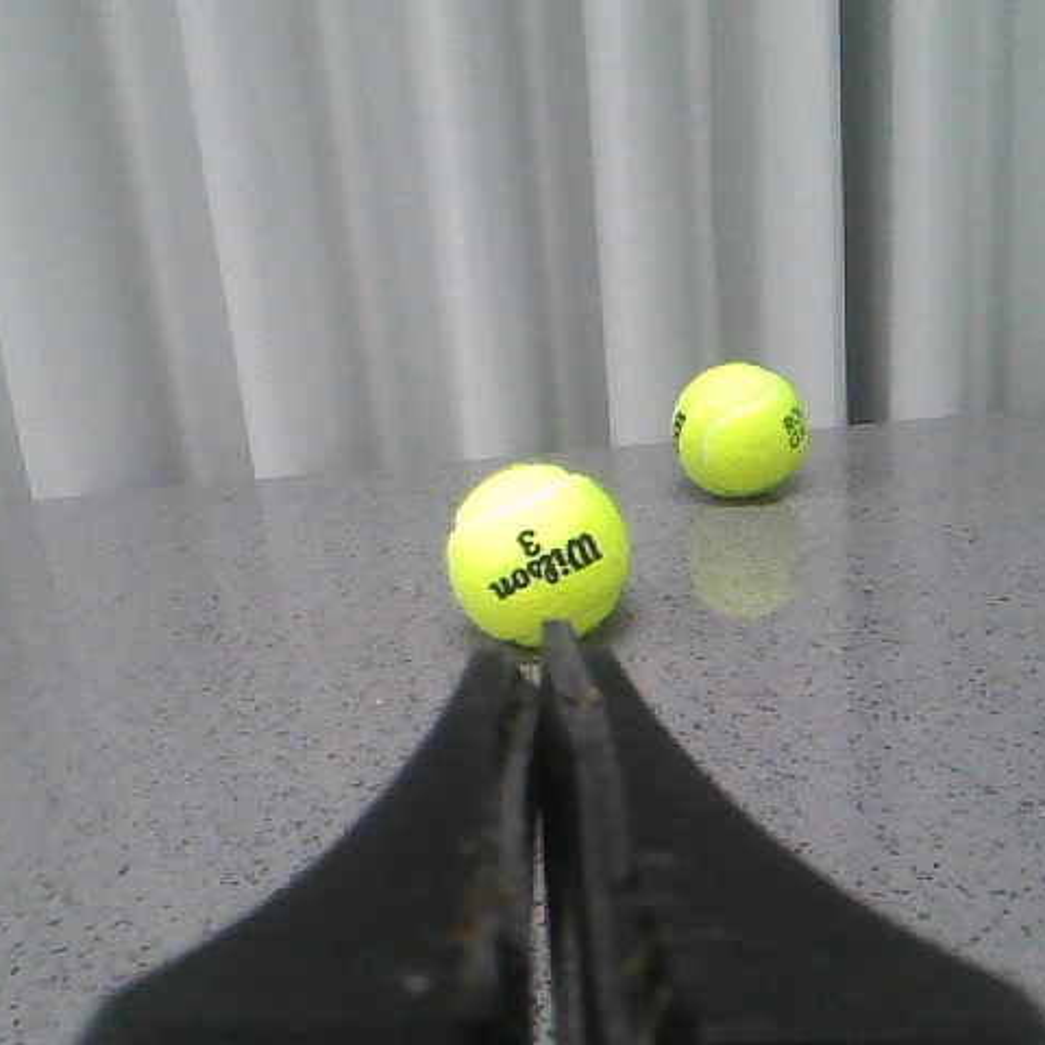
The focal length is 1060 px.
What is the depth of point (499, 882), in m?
0.073
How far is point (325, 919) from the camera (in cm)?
6.7
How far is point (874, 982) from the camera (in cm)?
6.1
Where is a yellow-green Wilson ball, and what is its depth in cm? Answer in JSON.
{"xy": [538, 551], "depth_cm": 36.9}
